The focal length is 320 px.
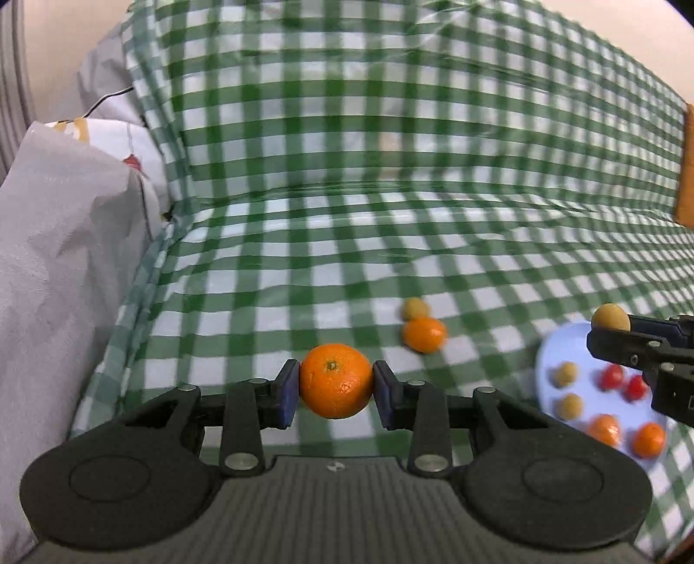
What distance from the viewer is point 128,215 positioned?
32.6cm

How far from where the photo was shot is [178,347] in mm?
292

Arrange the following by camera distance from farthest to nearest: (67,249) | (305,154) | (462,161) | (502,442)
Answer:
1. (462,161)
2. (305,154)
3. (67,249)
4. (502,442)

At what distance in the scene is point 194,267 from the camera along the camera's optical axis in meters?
0.38

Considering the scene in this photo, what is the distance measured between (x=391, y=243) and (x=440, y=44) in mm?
351

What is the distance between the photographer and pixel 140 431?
2.46 inches

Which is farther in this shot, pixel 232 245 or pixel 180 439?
pixel 232 245

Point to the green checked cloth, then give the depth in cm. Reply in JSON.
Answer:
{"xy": [347, 226], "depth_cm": 45.5}

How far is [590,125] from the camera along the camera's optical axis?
1.558 feet

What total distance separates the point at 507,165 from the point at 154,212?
2.009 ft

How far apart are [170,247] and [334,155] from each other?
0.941 ft

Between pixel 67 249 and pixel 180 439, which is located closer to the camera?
pixel 180 439

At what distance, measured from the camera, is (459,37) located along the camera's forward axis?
1.280 feet

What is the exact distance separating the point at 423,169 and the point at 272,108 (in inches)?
10.65

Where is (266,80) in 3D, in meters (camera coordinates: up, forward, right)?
(0.310, 0.397, -0.106)

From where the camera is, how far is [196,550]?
3.4 centimetres

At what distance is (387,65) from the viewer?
0.41 metres

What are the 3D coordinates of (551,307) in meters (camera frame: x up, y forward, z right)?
(-0.023, 0.347, 0.271)
